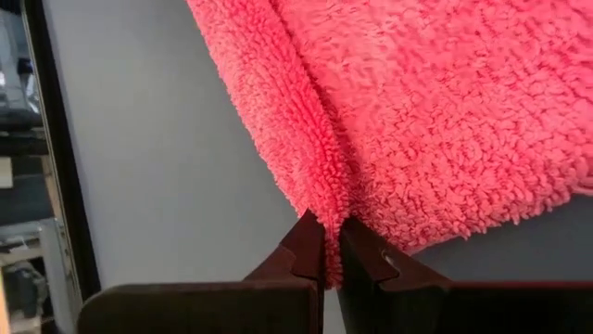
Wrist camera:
Which one is closer up, the point at (x=132, y=68) or the point at (x=208, y=122)? Answer: the point at (x=208, y=122)
From the camera, how far is the point at (x=535, y=191)? Round it. Answer: 7 cm
Distance from camera: which is greater, the point at (x=443, y=191) or the point at (x=145, y=188)? Answer: the point at (x=145, y=188)
From the viewpoint of this shot, is the point at (x=556, y=185) under 12 cm away? Answer: yes
Please tell me the depth of the point at (x=351, y=258) as seen from the camera. Round it. Answer: 7 cm
